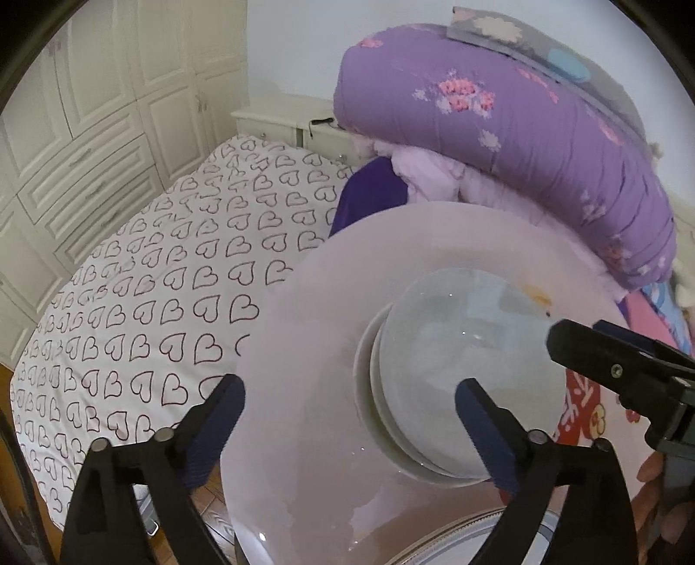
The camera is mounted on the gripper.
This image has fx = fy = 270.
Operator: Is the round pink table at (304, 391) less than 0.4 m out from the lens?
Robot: Yes
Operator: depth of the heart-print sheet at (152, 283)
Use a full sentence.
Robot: The camera sees the heart-print sheet at (152, 283) at a depth of 0.677 m.
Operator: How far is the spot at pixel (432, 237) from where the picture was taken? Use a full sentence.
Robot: The camera sees the spot at pixel (432, 237) at a depth of 0.300 m.
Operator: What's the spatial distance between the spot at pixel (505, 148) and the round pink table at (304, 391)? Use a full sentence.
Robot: The round pink table at (304, 391) lies at a distance from the spot at pixel (505, 148) of about 0.538 m.
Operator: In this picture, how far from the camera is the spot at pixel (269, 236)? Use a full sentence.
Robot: The spot at pixel (269, 236) appears at a camera distance of 0.814 m.
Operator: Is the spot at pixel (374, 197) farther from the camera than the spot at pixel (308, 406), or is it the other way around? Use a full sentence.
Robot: Of the spot at pixel (374, 197) and the spot at pixel (308, 406), the one farther from the camera is the spot at pixel (374, 197).
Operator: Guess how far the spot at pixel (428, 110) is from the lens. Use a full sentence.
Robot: From the lens, the spot at pixel (428, 110) is about 0.422 m away.
